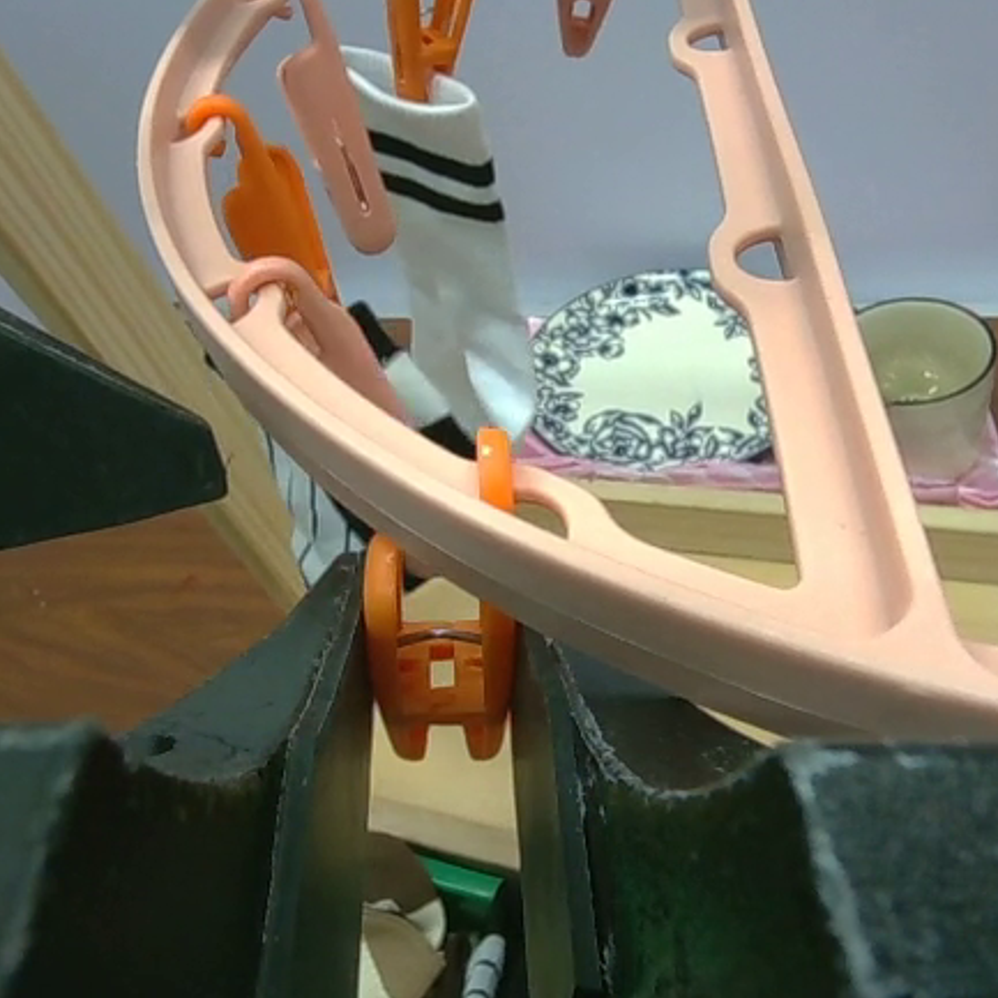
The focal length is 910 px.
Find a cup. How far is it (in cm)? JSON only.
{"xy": [925, 374], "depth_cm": 54.8}
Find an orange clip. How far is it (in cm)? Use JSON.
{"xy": [439, 674], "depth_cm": 11.5}
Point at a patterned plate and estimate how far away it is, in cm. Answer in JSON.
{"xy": [653, 363], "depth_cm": 67.2}
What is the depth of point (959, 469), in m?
0.524
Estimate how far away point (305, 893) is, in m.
0.071
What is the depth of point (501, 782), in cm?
49.7
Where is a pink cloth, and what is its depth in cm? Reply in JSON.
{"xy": [987, 478], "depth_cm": 51.1}
